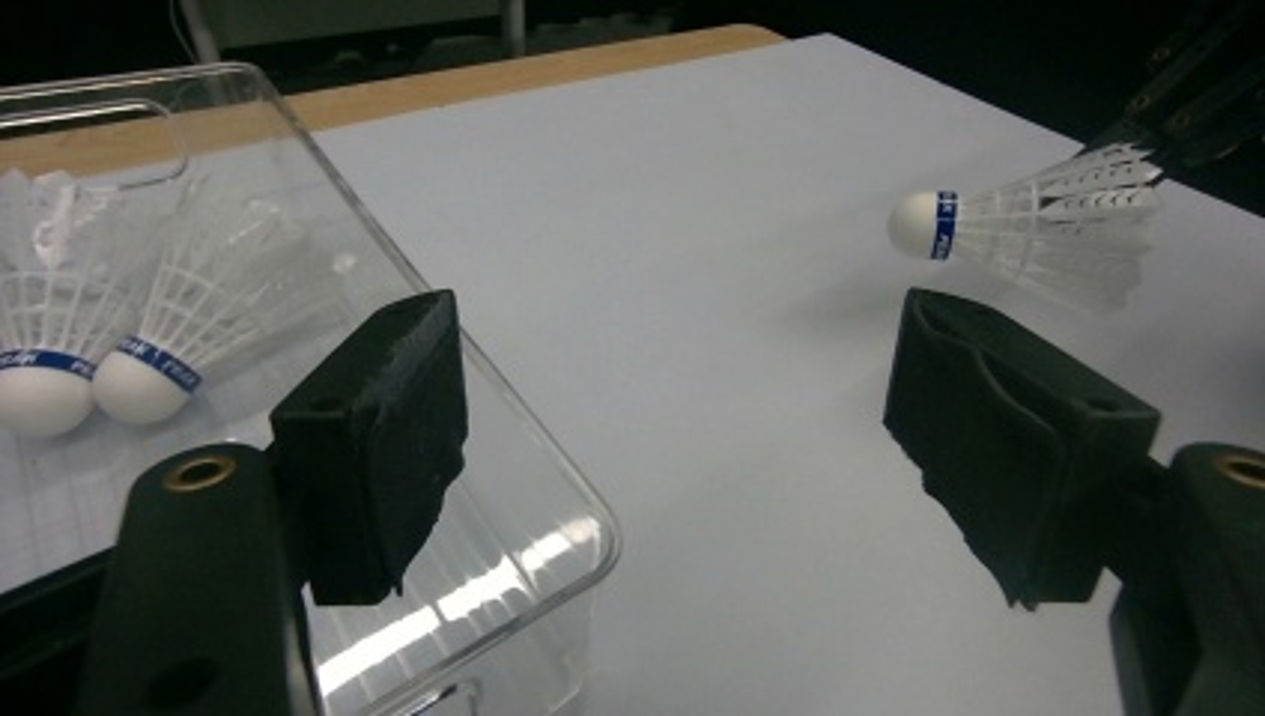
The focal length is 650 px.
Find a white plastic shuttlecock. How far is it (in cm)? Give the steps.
Position in the image: (76, 252)
Edge pixels: (77, 183), (77, 425)
Span in pixels = 425 - 183 = 242 px
True span ≈ 7.9 cm
Distance = focal length · true span / span in pixels = 650 · 7.9 / 242 = 21.2 cm
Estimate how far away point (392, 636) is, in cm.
18.0
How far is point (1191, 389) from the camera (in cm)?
30.2
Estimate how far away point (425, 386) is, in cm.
8.7
